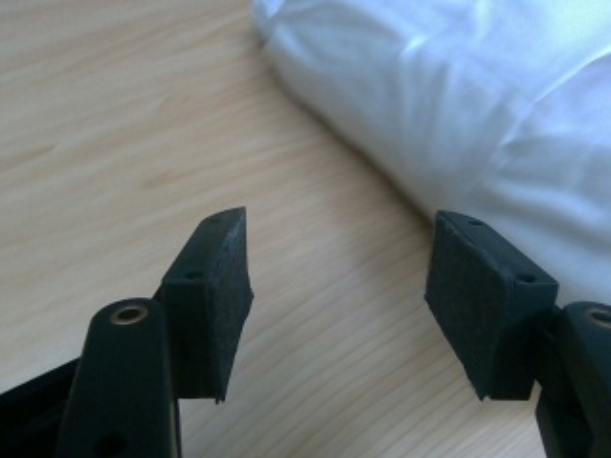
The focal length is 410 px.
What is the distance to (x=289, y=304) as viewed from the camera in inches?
7.64

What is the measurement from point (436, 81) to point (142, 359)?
0.156 m

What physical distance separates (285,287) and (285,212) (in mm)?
44

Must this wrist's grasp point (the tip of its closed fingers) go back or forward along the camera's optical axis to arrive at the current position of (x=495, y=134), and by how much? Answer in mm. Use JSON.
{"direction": "forward", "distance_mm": 37}

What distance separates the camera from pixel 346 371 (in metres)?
0.177

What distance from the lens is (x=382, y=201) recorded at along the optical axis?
22.9 cm

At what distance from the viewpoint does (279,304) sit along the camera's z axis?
19.4 centimetres

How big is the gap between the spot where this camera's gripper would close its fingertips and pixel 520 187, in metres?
0.075

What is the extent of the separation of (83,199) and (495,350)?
21.5 cm

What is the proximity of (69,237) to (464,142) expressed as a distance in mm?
192

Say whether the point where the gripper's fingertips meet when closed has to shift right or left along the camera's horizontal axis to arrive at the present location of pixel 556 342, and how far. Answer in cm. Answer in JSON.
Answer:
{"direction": "right", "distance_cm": 3.4}

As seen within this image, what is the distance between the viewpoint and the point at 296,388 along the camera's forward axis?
0.174 meters

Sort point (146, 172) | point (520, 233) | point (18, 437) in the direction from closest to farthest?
point (18, 437), point (520, 233), point (146, 172)

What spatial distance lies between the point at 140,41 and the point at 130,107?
0.260ft

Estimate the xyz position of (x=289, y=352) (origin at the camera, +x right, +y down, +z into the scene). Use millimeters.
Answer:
(-7, 54, 182)

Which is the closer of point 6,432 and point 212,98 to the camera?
point 6,432

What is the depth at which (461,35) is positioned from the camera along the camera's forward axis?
0.166 m

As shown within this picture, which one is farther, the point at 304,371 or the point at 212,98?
the point at 212,98

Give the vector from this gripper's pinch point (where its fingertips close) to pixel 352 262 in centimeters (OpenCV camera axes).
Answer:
(1.4, 1.0, 9.5)

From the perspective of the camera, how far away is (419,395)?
17.2cm

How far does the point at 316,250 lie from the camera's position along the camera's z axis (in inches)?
8.30

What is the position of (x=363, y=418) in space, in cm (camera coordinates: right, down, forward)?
(2.4, 7.7, 16.7)

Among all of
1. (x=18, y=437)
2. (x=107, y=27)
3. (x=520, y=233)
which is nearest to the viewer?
(x=18, y=437)

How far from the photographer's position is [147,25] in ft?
1.050

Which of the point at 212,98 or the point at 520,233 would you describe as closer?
the point at 520,233

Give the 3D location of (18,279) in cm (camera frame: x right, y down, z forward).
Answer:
(-13.8, 2.4, 19.5)
